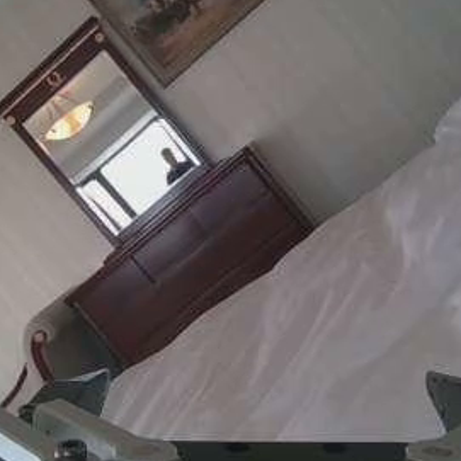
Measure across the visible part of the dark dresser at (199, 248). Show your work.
True size ≈ 113.9 cm
Opposite edges: (96, 331), (279, 185)
Apparent size = sqrt((279 - 96)^2 + (331 - 185)^2) = 234 px
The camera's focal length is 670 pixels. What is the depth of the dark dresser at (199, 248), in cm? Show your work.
Depth = focal length * true size / apparent size = 670 * 113.9 / 234 = 326.1 cm
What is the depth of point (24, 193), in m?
3.65
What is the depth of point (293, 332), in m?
0.99
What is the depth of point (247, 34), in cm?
342.2
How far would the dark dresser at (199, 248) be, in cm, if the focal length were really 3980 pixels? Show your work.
Depth = focal length * true size / apparent size = 3980 * 113.9 / 234 = 1937.3 cm
